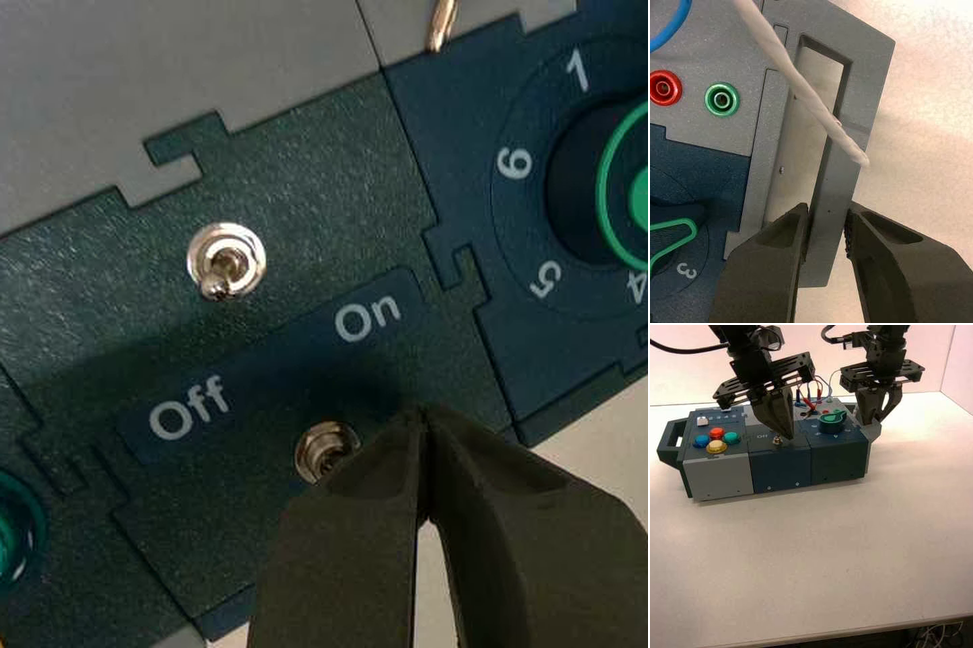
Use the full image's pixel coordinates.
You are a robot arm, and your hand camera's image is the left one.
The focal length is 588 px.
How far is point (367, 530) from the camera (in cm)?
7.8
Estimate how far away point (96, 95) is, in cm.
11.3
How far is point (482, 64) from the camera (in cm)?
13.8
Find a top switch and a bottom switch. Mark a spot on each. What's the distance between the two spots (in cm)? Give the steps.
Top switch: pixel (224, 259), depth ≈ 12.8 cm
Bottom switch: pixel (326, 447), depth ≈ 14.4 cm
Difference in the image plane ≈ 4.9 cm
Depth difference = 14.4 − 12.8 = 1.6 cm
Distance = √(difference in the image plane² + depth difference²) = √(4.9² + 1.6²) = 5.2 cm
